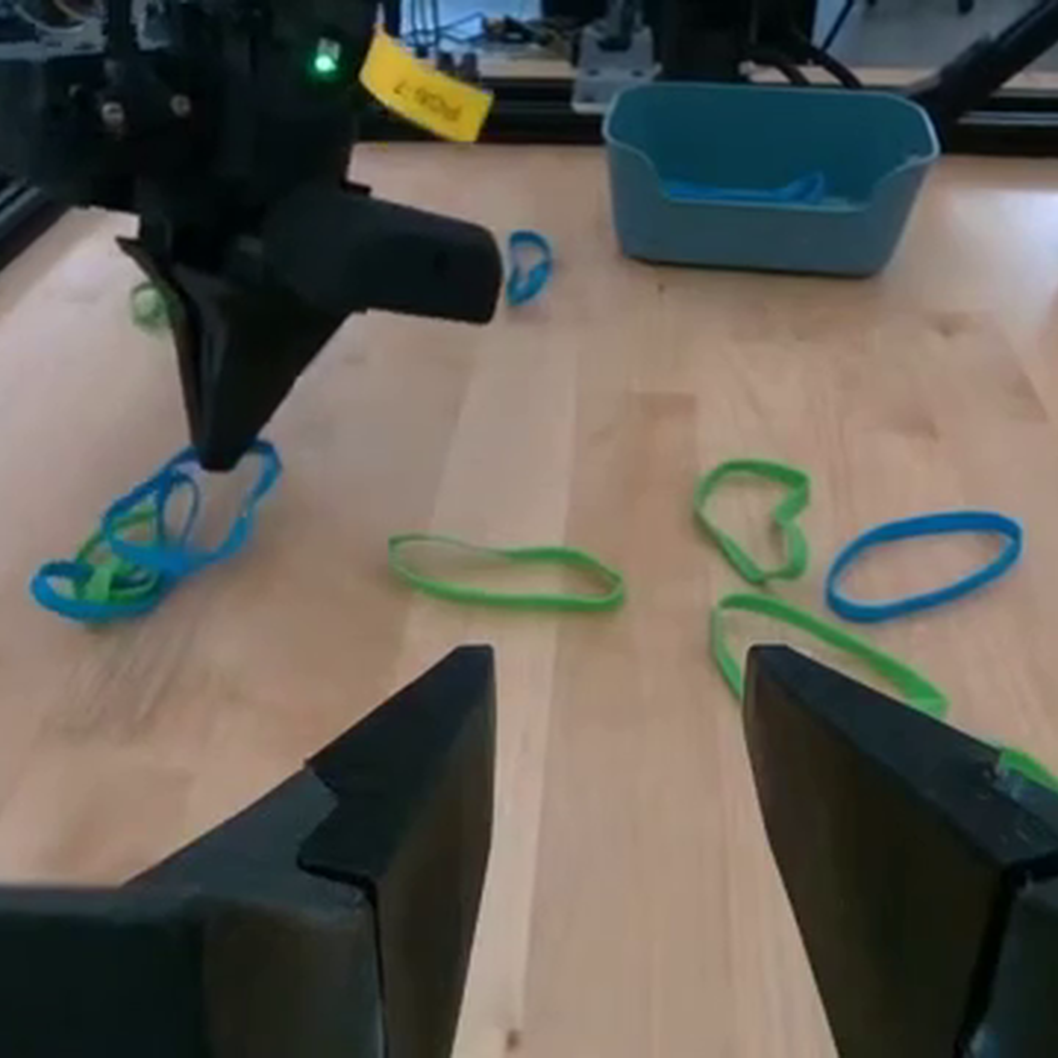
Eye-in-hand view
Is the teal basket seen at x=768, y=177 too wide to fit between gripper fingers that open to 0.3 m? Yes or no?
no

To get the teal basket seen at x=768, y=177 to the horizontal middle of the wrist-camera image, which way does it need to be moved sideways?
left

